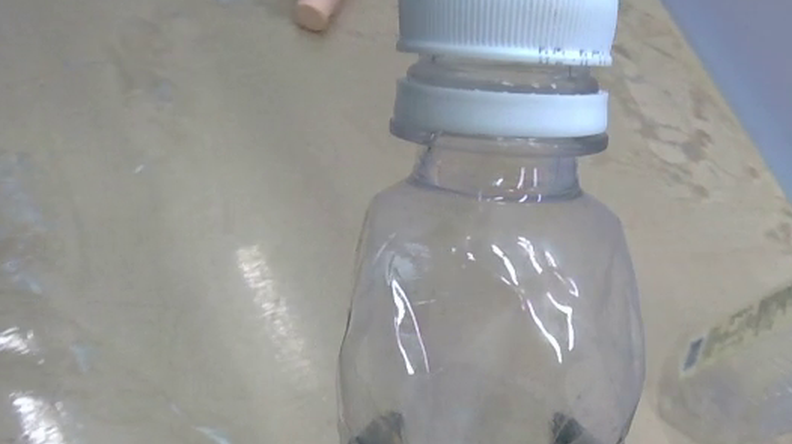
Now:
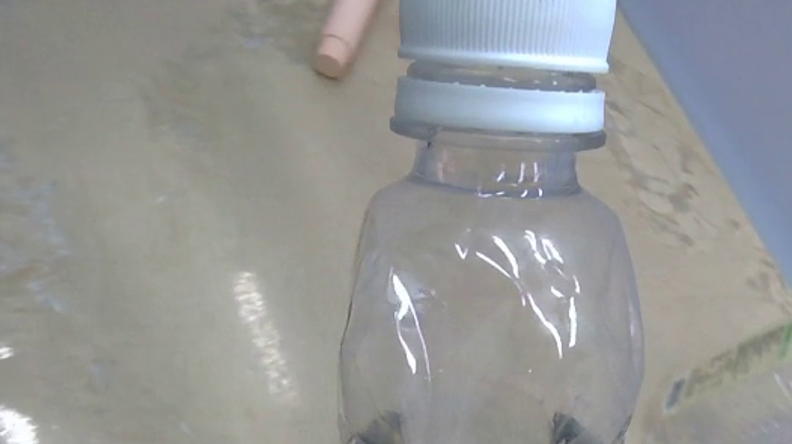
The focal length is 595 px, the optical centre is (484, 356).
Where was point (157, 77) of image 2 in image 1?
[127, 37]
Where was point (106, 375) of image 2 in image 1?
[89, 357]
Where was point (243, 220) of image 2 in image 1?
[226, 188]
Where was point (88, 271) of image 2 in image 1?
[65, 248]
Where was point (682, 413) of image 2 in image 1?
[701, 374]
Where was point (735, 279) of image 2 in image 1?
[754, 230]
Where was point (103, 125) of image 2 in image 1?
[72, 92]
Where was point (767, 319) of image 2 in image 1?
[789, 272]
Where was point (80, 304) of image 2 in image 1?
[58, 283]
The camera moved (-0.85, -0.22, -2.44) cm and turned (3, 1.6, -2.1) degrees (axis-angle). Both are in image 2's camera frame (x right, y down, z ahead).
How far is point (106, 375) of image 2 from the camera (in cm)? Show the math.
Match in image 1: (89, 357)
Lens distortion: small
Corrected for the turn = (89, 357) rotated by (-3, -1.6, 2.1) degrees = (64, 373)
Parallax in x = 64 − 106 = -42 px
Pixels from centre = 64 − 484 = -420 px
Depth = (focal length × move right − pixels from centre × move ahead) / parallax = (595 × (-0.85) − (-420) × (-2.44)) / (-42) = (-505.75 − 1024.8) / (-42) = -1530.55 / (-42) = 36.4 cm
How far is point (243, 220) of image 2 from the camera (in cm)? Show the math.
Match in image 1: (226, 188)
Lens distortion: small
Corrected for the turn = (226, 188) rotated by (-3, -1.6, 2.1) degrees = (216, 210)
Parallax in x = 216 − 243 = -27 px
Pixels from centre = 216 − 484 = -268 px
Depth = (focal length × move right − pixels from centre × move ahead) / parallax = (595 × (-0.85) − (-268) × (-2.44)) / (-27) = (-505.75 − 653.92) / (-27) = -1159.67 / (-27) = 43.0 cm
